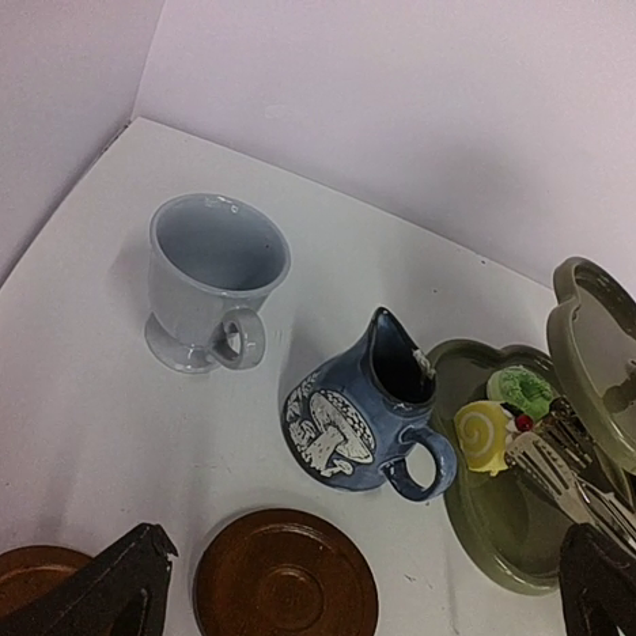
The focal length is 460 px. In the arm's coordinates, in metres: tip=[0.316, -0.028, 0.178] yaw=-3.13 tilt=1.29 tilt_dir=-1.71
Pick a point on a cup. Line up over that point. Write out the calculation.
Cup: at (219, 254)
Spot straight below the gripper: (211, 626)
Gap right in the image ≈ -0.055 m
Gap up in the image ≈ 0.215 m
Image right, in the arm's axes = (cos(yaw), sin(yaw)) = (cos(-3.13), sin(-3.13)) = (-1.000, -0.012)
Image up, in the arm's axes = (-sin(yaw), cos(yaw)) = (0.012, -1.000)
Move = gap right · image right + gap up · image up = -0.055 · (-1.000, -0.012) + 0.215 · (0.012, -1.000) = (0.058, -0.214) m
Target = tip + move = (0.316, -0.028) + (0.058, -0.214) = (0.374, -0.242) m
Length of the move = √(0.058² + (-0.214)²) = 0.222 m
Lined up before moving (within 0.02 m)? 0.222 ≥ 0.02, so no
